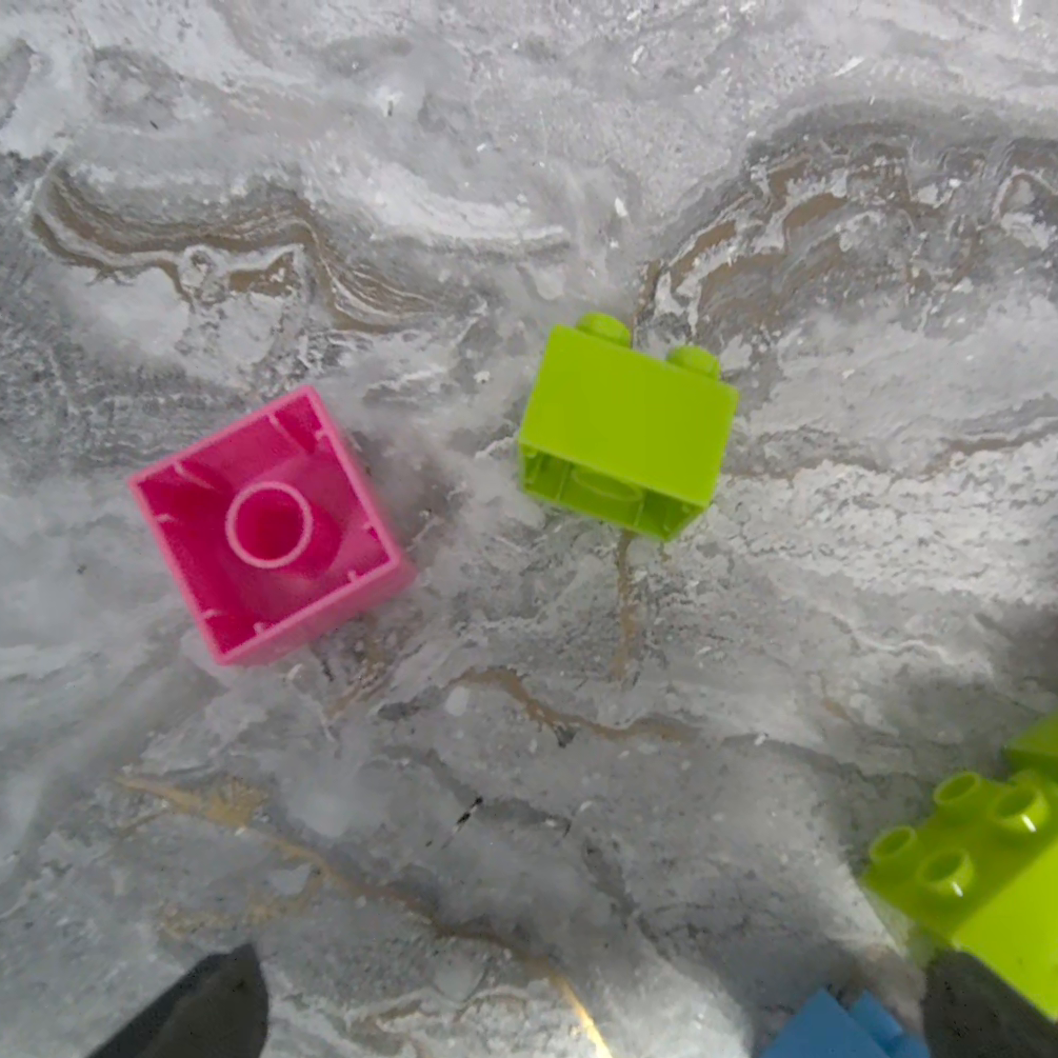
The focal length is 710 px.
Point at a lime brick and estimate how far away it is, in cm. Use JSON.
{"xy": [624, 418], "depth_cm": 11.1}
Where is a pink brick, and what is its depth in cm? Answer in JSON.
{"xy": [281, 550], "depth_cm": 11.9}
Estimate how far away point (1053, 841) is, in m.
0.109
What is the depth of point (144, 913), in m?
0.127
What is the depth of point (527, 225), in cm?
14.6
